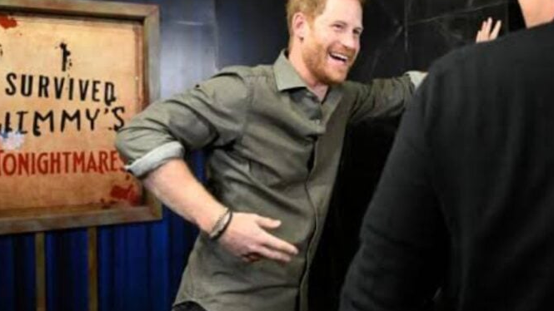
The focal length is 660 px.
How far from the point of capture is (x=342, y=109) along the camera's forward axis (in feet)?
6.94

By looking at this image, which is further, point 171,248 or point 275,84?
point 171,248

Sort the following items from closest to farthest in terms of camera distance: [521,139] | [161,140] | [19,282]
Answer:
[521,139] < [161,140] < [19,282]

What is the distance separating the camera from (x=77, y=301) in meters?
2.42

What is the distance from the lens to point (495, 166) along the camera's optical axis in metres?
0.84

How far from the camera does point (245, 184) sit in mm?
1947

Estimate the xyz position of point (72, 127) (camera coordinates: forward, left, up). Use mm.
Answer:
(2412, 730, 99)

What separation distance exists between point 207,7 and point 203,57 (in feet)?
0.63

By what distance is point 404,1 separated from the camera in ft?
7.58

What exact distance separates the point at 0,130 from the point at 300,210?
1.08 metres

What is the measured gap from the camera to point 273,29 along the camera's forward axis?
8.75ft

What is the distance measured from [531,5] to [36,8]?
5.93 ft

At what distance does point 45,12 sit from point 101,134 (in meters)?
0.46

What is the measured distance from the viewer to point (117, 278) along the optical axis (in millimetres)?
2491

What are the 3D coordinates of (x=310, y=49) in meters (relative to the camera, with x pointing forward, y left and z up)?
(2.03, -0.10, 0.33)

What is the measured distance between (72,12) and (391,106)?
3.83 ft

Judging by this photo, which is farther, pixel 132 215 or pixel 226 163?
pixel 132 215

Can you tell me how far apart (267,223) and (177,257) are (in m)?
1.03

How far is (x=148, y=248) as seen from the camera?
255 centimetres

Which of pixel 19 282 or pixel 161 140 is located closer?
pixel 161 140

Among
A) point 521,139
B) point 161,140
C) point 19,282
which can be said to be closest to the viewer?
point 521,139

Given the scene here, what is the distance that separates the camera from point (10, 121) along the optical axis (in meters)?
2.31

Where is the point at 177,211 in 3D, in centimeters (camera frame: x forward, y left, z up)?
(177, 26, -15)
